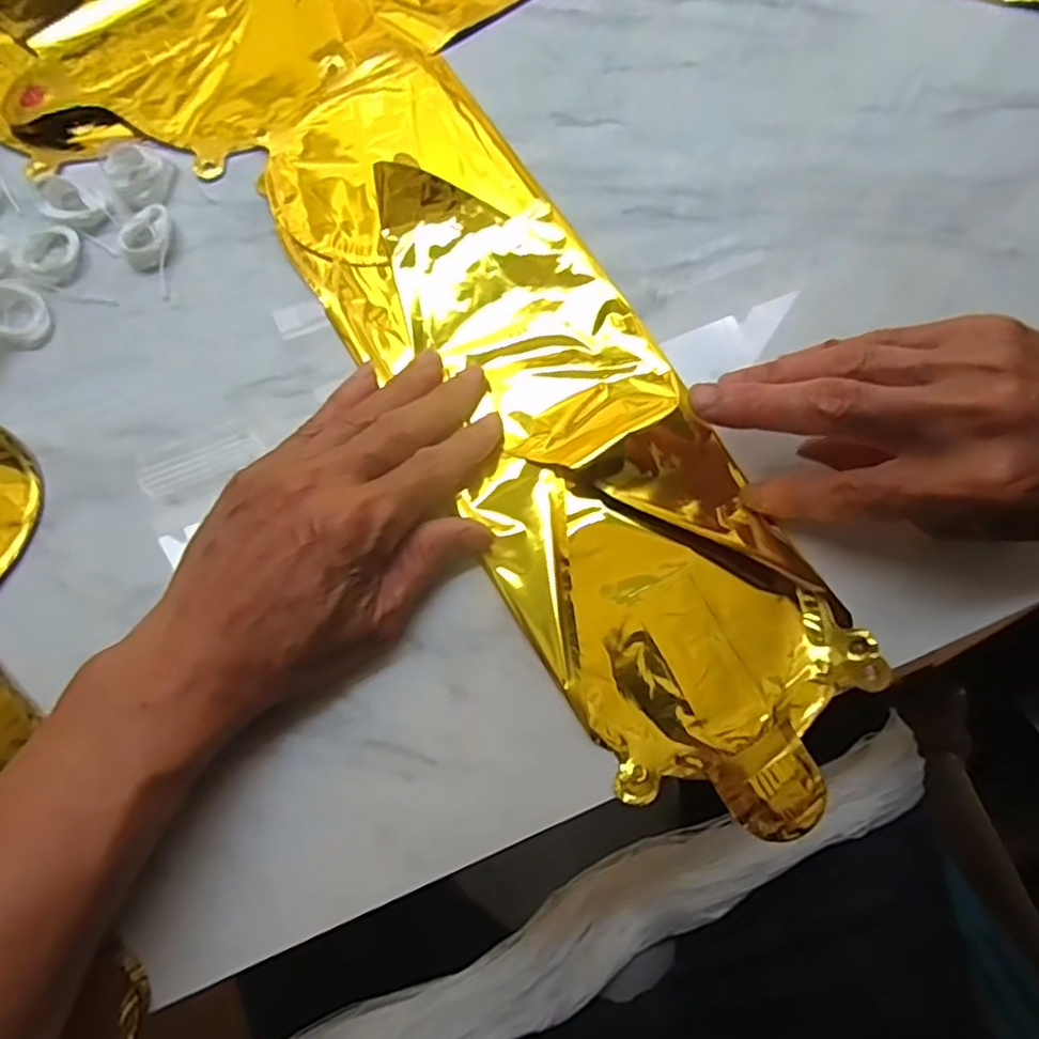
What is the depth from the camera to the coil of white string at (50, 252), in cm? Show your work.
Edges: (18, 256), (82, 256)
True size across the view ~ 3.2 cm
Apparent size = 82 - 18 = 64 px
Focal length ~ 680 px
Depth = focal length * true size / apparent size = 680 * 3.2 / 64 = 34.0 cm
